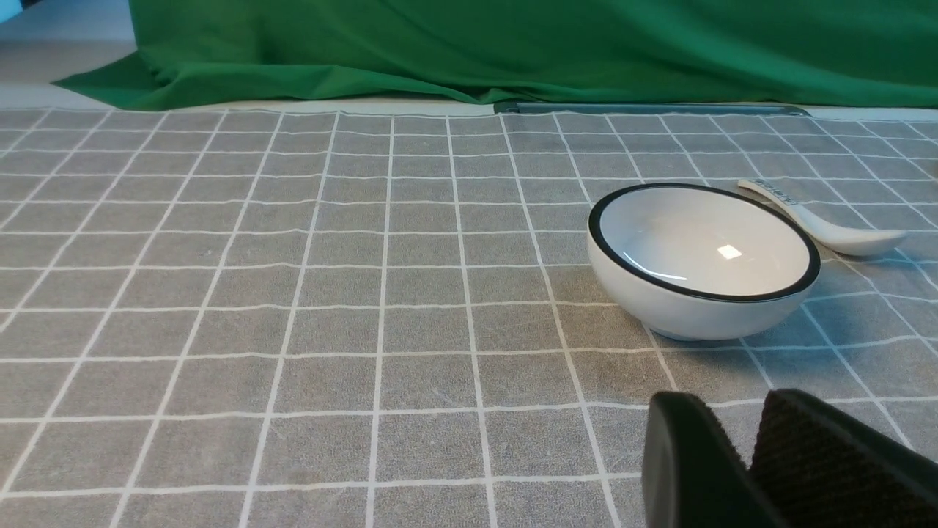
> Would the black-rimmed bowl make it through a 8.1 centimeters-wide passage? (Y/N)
N
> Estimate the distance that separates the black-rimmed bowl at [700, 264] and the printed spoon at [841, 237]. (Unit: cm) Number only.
12.5
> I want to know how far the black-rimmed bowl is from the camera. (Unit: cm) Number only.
36.4
